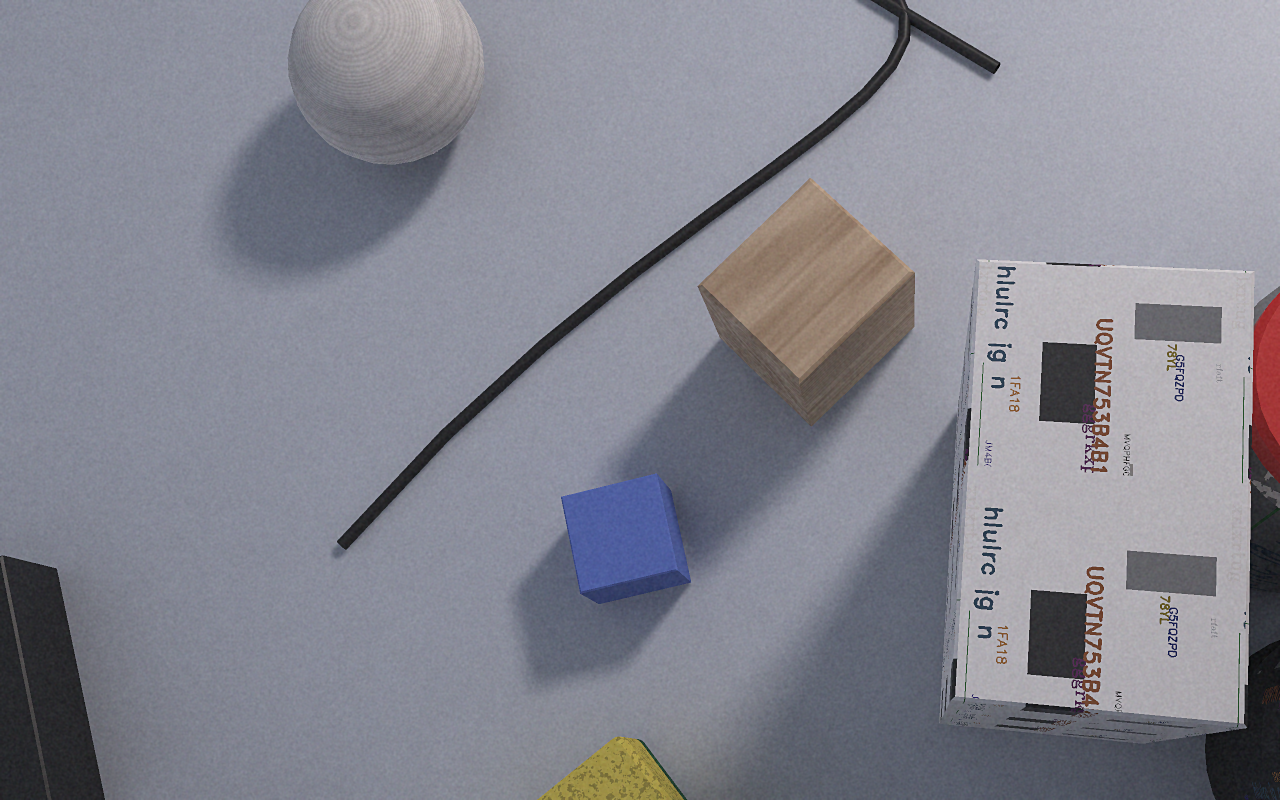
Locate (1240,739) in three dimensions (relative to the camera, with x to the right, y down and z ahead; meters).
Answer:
(0.162, 0.092, 0.420)

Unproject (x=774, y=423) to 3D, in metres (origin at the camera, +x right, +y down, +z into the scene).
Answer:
(0.045, 0.008, 0.517)

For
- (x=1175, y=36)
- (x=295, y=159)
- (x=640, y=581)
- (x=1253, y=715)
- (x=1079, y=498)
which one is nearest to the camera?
(x=1079, y=498)

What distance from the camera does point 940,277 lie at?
51.9 centimetres

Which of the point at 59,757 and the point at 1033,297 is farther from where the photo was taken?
the point at 59,757

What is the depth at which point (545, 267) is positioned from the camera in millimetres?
543

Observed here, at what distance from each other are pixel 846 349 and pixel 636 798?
0.15 m

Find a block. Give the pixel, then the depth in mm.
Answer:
[811, 301], 462 mm

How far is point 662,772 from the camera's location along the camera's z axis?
486 mm

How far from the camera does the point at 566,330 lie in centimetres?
53.3

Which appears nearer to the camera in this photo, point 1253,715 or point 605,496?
point 1253,715

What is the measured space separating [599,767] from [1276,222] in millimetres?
278

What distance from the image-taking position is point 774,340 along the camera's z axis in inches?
18.17

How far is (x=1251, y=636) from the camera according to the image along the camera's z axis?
1.562 ft

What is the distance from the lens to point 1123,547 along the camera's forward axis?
33.8cm

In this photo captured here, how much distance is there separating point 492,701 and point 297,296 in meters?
0.16

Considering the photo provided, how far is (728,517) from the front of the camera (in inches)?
20.15

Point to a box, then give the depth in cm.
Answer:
(1102,503), 34.1 cm

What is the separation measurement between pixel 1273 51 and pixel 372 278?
0.32 metres
